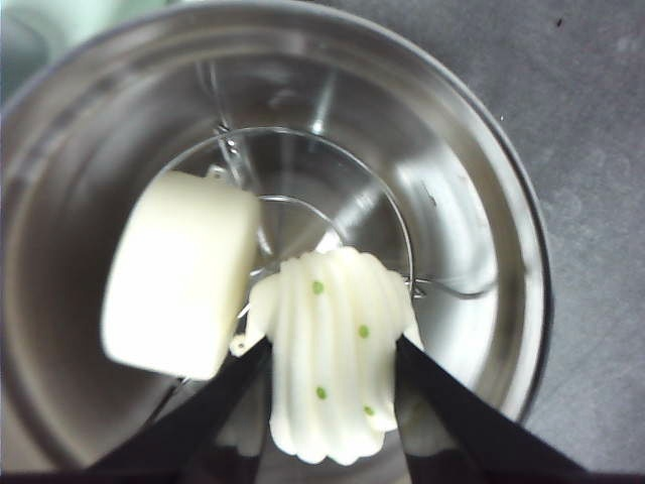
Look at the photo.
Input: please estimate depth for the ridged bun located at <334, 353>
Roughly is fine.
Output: around 112 millimetres
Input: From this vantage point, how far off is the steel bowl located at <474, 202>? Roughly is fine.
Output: around 213 millimetres
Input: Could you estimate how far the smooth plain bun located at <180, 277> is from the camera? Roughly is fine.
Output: around 130 millimetres
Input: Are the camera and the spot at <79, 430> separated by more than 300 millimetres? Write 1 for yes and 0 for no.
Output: 0
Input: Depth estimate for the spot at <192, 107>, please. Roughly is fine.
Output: around 165 millimetres
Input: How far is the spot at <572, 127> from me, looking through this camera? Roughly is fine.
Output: around 254 millimetres
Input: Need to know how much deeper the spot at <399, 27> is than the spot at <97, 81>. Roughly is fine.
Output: around 93 millimetres
